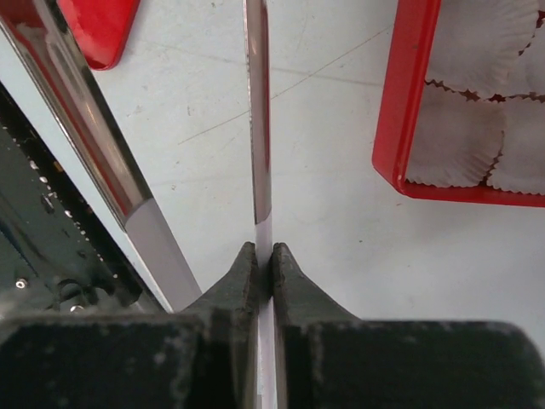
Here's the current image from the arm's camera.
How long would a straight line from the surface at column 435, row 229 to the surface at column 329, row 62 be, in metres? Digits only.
0.165

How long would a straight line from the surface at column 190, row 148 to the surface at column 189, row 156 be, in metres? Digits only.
0.006

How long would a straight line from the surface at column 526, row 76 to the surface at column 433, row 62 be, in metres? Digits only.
0.062

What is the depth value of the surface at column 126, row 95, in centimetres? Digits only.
27.3

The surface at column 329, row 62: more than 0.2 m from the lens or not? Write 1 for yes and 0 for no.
1

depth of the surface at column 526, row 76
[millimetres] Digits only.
251

